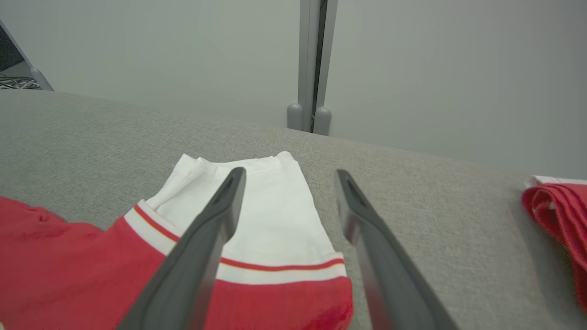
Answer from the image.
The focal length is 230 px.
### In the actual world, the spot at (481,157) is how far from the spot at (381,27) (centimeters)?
I get 37.2 centimeters.

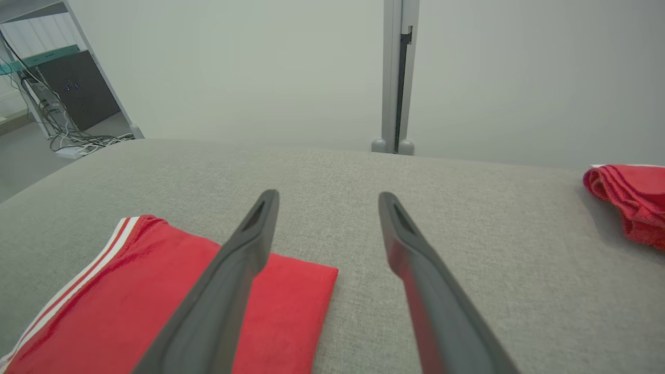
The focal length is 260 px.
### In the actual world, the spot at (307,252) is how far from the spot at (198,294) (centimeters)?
I get 18.3 centimeters.

